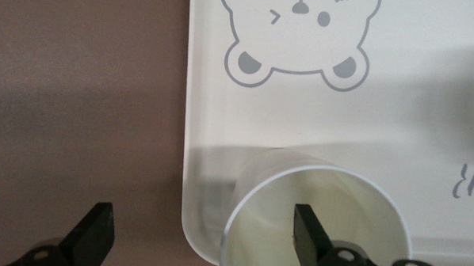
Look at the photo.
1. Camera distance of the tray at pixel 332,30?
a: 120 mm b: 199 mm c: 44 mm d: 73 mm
b
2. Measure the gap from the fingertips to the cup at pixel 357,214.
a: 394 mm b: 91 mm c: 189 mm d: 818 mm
b
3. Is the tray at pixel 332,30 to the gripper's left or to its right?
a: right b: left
a
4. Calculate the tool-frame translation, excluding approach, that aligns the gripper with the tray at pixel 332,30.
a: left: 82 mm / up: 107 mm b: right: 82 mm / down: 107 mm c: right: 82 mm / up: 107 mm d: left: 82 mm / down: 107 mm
c
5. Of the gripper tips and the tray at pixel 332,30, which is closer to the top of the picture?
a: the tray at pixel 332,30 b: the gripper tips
a
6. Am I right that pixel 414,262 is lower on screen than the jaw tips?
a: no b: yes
b
